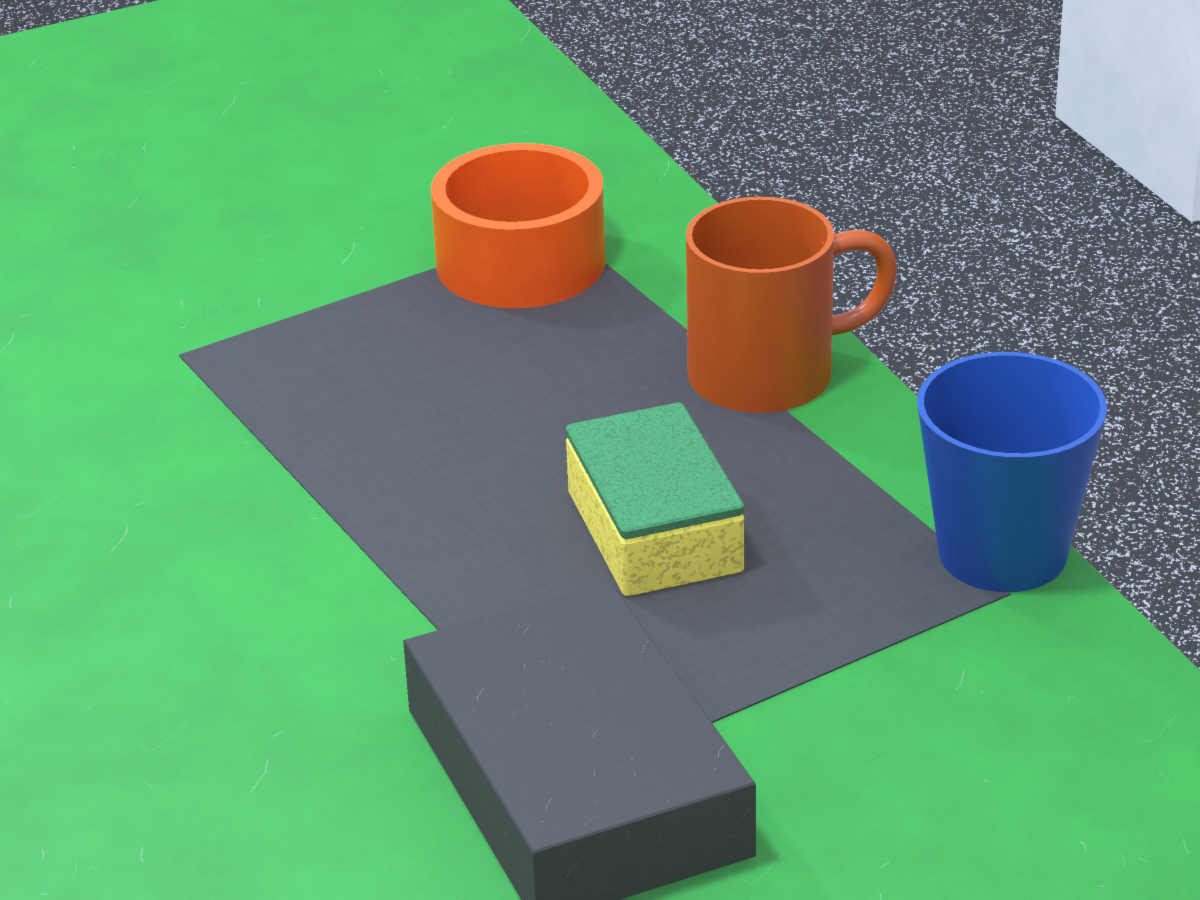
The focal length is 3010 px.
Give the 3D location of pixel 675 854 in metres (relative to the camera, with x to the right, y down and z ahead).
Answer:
(0.030, 0.162, 1.207)

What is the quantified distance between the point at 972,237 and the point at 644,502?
161.0 centimetres

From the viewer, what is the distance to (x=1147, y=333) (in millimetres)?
2773

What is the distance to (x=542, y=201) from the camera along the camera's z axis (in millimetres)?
1635

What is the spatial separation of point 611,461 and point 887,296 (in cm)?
20.3

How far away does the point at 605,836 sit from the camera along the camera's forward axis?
1186 millimetres

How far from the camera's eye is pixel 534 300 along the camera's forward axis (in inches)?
62.06

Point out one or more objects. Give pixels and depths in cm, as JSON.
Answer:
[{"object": "box", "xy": [579, 749], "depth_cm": 122.4}]

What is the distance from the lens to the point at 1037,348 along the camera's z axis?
275.8cm

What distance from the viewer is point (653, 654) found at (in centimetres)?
127.3

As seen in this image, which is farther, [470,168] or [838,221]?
[838,221]

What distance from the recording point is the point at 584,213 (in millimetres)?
1566

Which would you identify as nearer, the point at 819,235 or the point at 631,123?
the point at 819,235

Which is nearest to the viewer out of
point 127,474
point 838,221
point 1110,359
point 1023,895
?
point 1023,895

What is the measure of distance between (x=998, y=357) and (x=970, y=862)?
0.262 m

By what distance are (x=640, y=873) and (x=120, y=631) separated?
0.971 feet

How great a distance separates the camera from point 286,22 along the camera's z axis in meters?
1.861

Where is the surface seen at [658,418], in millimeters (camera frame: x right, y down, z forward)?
(28, -15, 1421)
